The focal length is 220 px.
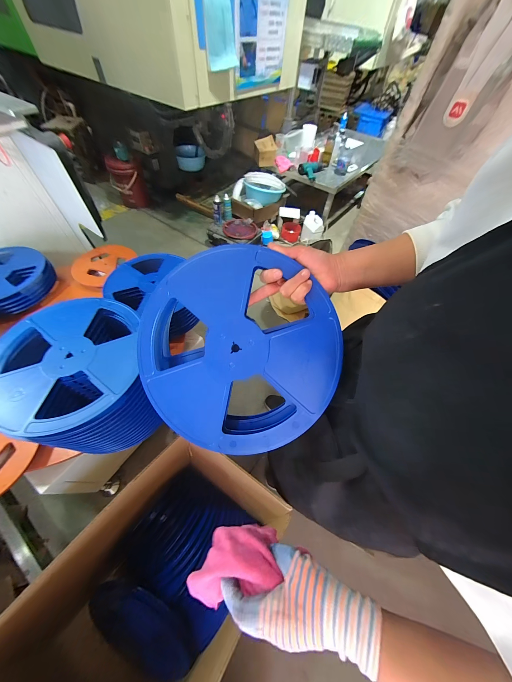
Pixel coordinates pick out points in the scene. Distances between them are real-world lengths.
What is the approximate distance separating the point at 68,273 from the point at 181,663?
144.9cm

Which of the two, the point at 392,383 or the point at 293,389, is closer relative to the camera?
the point at 392,383

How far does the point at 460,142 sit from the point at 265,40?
2.09 metres

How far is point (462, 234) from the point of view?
8.68 inches

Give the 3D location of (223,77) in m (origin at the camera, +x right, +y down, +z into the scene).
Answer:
(-0.228, -1.849, 1.567)

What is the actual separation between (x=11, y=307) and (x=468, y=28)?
1.67 meters

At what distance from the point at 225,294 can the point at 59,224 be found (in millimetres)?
1313

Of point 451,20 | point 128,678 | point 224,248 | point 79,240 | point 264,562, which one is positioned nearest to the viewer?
point 264,562

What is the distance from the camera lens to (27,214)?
1028mm

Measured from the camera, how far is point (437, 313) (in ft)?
0.63

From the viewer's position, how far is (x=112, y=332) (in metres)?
0.63

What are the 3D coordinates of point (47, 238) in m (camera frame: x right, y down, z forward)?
(-1.057, -0.521, 1.134)

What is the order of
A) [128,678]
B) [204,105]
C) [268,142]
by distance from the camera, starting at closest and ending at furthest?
[128,678], [204,105], [268,142]

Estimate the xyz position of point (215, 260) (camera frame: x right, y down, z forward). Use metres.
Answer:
(-0.065, -0.130, 0.359)

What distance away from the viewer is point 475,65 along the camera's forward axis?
1.889ft

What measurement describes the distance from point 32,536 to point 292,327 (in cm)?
138.0

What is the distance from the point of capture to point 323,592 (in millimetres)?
239

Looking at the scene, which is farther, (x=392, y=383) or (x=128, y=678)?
(x=128, y=678)

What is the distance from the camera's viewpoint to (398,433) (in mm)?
188

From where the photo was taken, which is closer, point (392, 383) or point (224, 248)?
point (392, 383)

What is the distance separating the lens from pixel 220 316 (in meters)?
0.35

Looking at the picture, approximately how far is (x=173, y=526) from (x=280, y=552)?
63.3 cm

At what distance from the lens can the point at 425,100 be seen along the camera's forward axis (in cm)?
68.2
